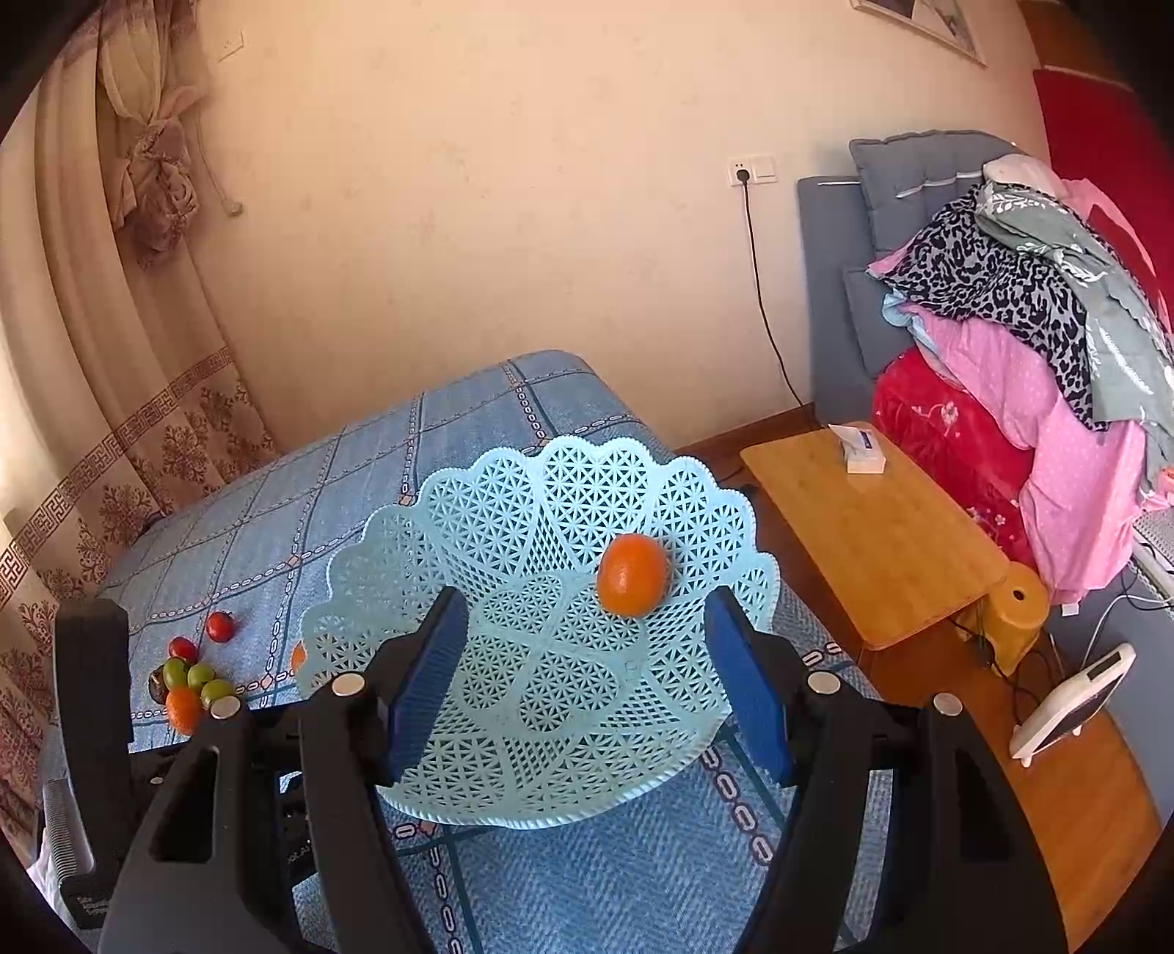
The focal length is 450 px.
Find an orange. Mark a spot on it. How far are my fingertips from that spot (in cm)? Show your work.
Where the fingertips would meet: pixel (585, 606), depth ~ 12.9 cm
Orange: pixel (633, 568), depth ~ 21.0 cm
Forward = object depth - fingertip depth = 21.0 - 12.9 = 8.1 cm
Right of the fingertips ~ 2.3 cm
Down from the fingertips ~ 0.4 cm
Total distance = sqrt(forward**2 + right**2 + down**2) = sqrt(8.1**2 + 2.3**2 + 0.4**2) = 8.4 cm
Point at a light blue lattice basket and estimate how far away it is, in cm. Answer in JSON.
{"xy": [572, 707], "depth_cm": 18.4}
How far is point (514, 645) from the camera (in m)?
0.218
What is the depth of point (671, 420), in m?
1.392
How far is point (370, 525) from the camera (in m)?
0.235
